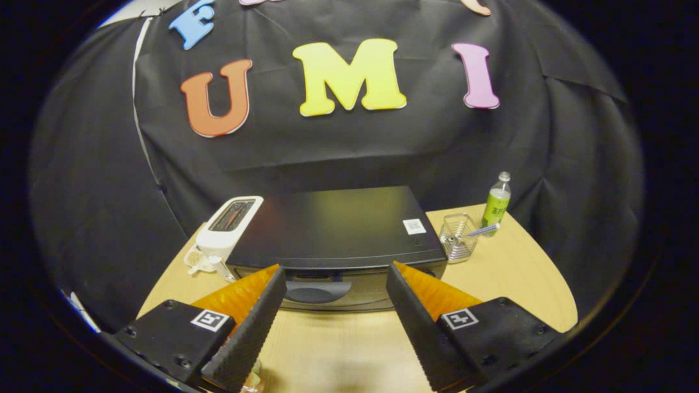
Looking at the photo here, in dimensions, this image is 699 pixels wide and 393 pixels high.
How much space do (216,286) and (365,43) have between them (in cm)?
93.6

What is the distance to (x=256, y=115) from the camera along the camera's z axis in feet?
1.97

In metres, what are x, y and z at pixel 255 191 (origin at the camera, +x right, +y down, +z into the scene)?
(-0.347, -0.018, 0.715)

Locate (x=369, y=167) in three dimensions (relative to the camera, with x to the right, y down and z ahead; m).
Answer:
(0.067, -0.111, 0.698)

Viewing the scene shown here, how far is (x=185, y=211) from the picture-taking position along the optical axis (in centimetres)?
73.2

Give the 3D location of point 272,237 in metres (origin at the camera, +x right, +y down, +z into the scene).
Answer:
(-0.123, 0.077, 0.313)

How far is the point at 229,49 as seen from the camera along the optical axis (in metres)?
0.46

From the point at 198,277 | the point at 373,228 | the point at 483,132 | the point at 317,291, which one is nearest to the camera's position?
the point at 317,291

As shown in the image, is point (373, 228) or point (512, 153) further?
point (512, 153)

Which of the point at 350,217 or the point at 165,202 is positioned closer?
the point at 350,217

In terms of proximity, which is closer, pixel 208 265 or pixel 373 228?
pixel 373 228

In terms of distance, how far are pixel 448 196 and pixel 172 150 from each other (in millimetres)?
1148

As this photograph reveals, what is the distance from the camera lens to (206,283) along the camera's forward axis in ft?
1.31

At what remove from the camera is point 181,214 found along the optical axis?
73.5 cm

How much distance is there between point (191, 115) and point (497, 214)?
1075 millimetres

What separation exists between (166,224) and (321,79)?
98.6 centimetres

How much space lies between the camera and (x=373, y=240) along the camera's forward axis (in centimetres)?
29.7

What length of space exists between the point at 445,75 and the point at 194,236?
43.10 inches

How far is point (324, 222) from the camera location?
34.6 centimetres

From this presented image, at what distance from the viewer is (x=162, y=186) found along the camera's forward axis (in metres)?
0.65

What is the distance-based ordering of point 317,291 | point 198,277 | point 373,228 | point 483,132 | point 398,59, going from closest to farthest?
1. point 317,291
2. point 373,228
3. point 198,277
4. point 398,59
5. point 483,132

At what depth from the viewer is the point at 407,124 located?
0.64 m

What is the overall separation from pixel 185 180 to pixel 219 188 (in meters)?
0.19
